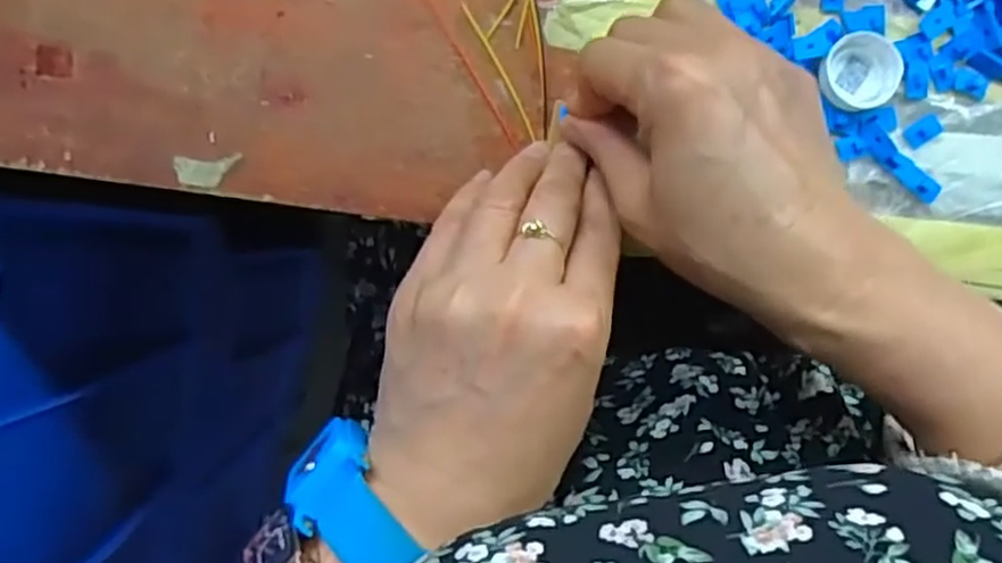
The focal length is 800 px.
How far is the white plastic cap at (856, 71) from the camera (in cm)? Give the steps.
Edge pixels: (819, 71), (904, 71)
Real size: about 3.6 cm
Size in pixels = 904 - 819 = 85 px
Depth = focal length * real size / size in pixels = 800 * 3.6 / 85 = 33.9 cm
